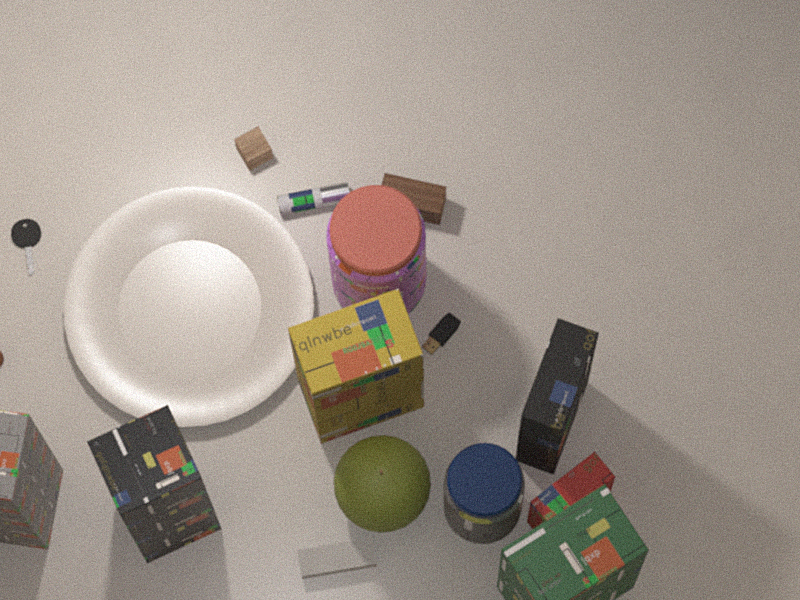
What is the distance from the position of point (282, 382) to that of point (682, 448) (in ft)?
1.17

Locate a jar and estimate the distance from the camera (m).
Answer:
(483,493), 2.128 m

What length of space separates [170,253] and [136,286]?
0.04 metres

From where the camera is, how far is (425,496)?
7.183ft

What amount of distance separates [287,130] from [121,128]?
0.15 metres

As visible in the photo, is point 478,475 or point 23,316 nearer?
point 478,475

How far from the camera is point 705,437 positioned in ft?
7.39

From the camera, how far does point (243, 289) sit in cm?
229.4

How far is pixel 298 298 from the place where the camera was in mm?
2282

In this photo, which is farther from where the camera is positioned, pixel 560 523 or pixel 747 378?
pixel 747 378

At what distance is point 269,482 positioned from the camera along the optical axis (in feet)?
7.37

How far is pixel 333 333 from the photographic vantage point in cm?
210.4

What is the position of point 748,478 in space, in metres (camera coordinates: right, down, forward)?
(0.304, 0.156, 2.243)

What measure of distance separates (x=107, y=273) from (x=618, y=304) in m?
0.46

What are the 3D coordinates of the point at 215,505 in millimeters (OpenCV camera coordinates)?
(-161, 179, 2242)

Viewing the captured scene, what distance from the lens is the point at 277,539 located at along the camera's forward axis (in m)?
2.23

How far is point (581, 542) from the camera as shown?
2.06m
